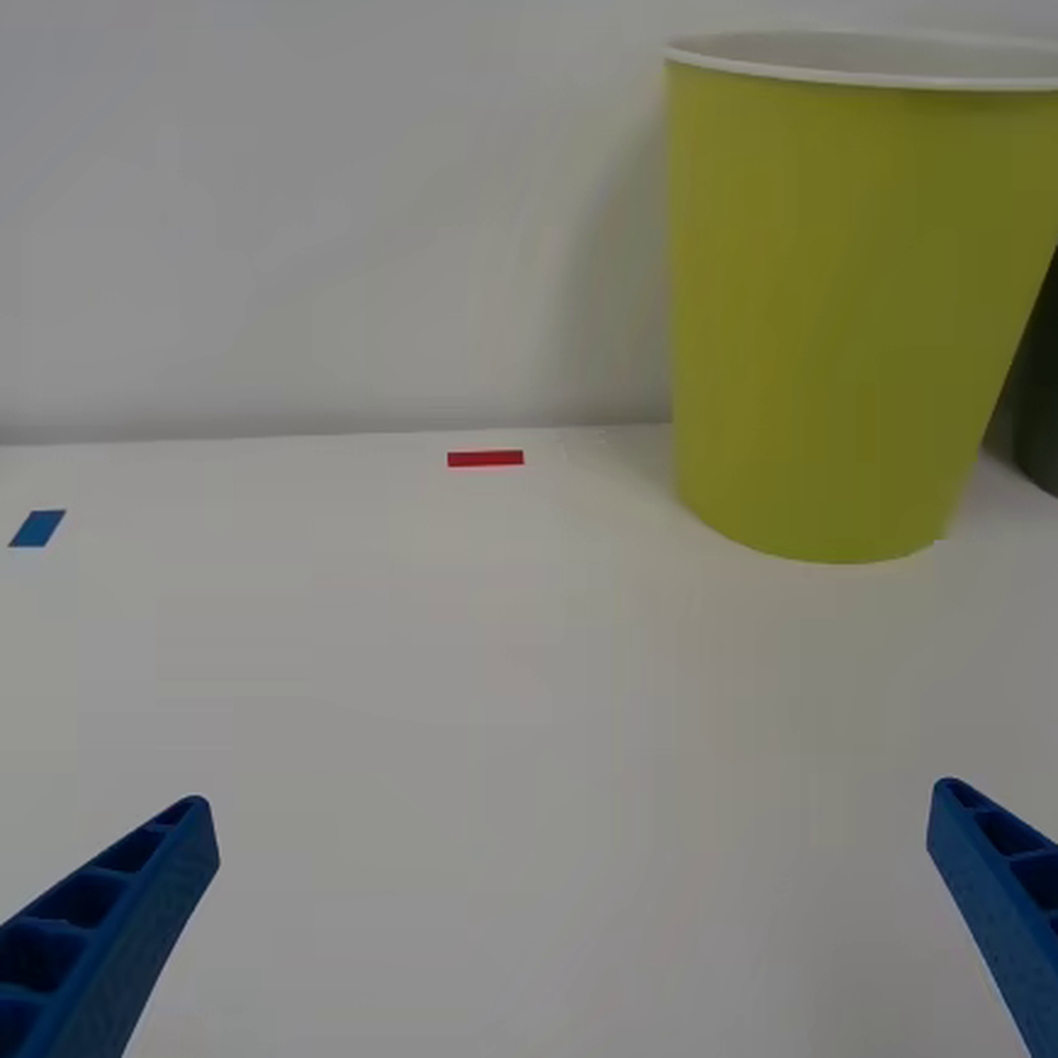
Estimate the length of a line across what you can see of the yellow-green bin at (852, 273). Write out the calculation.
Physical span: about 28.1 cm
Edge pixels: (901, 35), (901, 555)
Span in pixels = 555 - 35 = 520 px
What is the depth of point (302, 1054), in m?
0.266
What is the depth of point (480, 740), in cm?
37.5
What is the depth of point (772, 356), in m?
0.436
